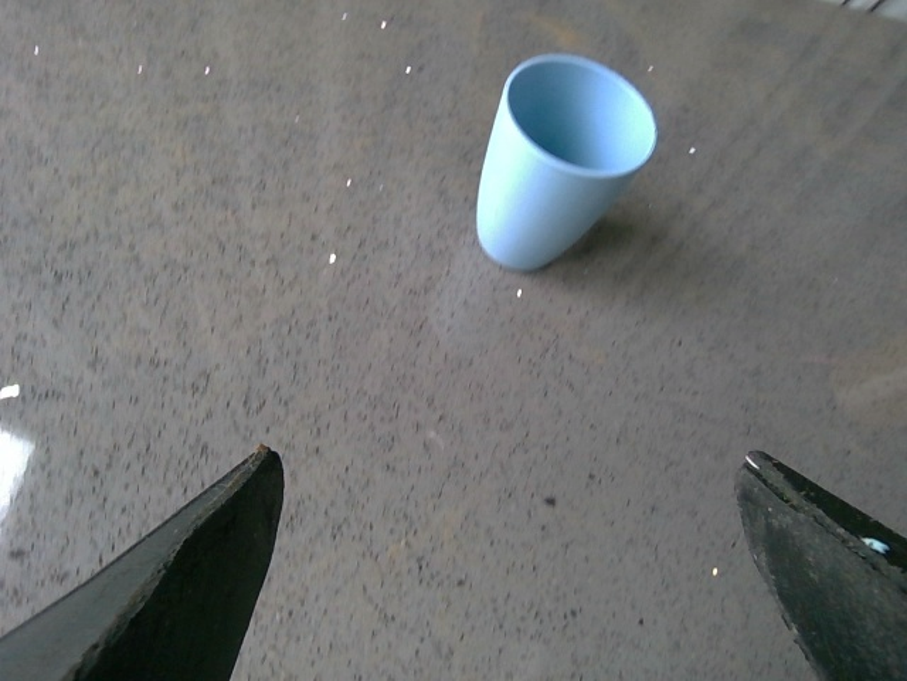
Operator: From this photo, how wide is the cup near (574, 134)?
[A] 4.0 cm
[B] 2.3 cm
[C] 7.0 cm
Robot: [C]
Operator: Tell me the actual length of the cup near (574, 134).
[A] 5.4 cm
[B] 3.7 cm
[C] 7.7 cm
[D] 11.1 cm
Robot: [D]
